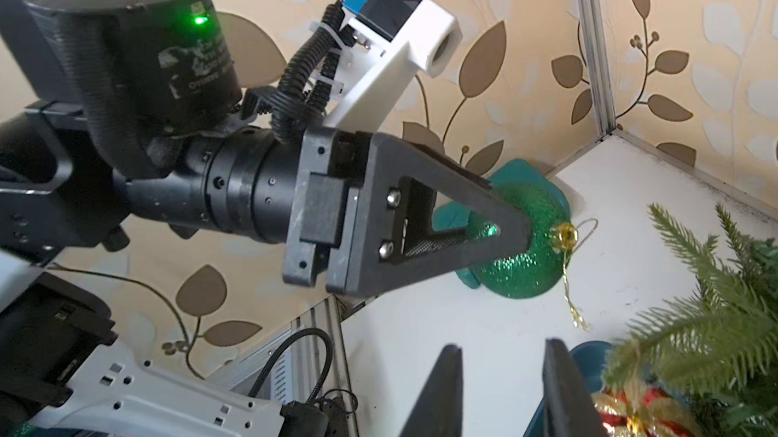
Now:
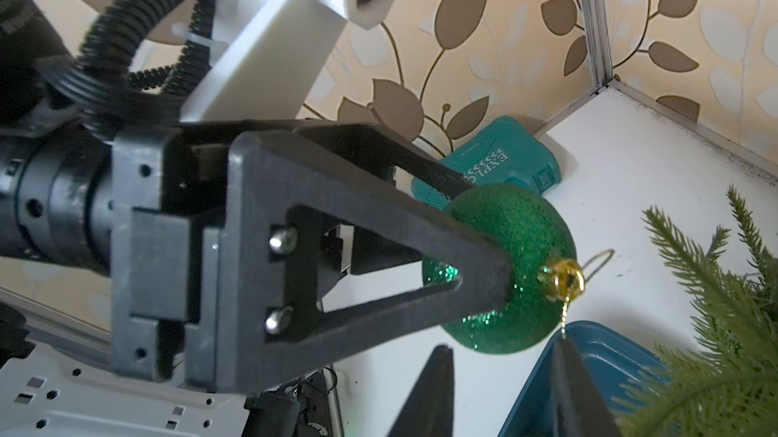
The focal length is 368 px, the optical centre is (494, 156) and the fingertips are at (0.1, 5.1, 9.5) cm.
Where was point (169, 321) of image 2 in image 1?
[323, 244]
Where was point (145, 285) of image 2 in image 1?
[312, 220]
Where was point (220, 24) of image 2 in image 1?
[340, 71]
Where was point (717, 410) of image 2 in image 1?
[704, 334]
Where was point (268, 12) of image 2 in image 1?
[381, 65]
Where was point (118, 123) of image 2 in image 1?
[298, 125]
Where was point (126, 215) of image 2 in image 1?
[306, 176]
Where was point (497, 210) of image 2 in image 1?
[520, 194]
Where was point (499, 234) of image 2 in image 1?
[522, 207]
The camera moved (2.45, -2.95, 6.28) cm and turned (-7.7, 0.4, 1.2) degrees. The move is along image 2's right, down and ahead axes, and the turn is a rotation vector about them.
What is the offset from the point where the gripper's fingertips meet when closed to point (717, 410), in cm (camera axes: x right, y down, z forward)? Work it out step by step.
Match in image 1: (704, 334)
Lens distortion: small
Corrected for the turn = (704, 334) rotated by (7.7, -0.4, -1.2) degrees = (693, 272)
Shift in y = 272 - 410 = -138 px
Pixels from centre = 272 - 156 = 116 px
Depth = (focal length * move down - pixels from centre * move ahead) / shift = (368 * (-2.95) - 116 * 6.28) / (-138) = (-1085.6 - 728.48) / (-138) = -1814.08 / (-138) = 13.1 cm
Right of the camera: about 7.9 cm
Down from the camera: about 8.4 cm
From the fingertips = (right, down, depth) - fingertips = (7.9, 8.4, 13.1) - (0.1, 5.1, 9.5) = (7.8, 3.3, 3.6) cm
Between the fingers? no
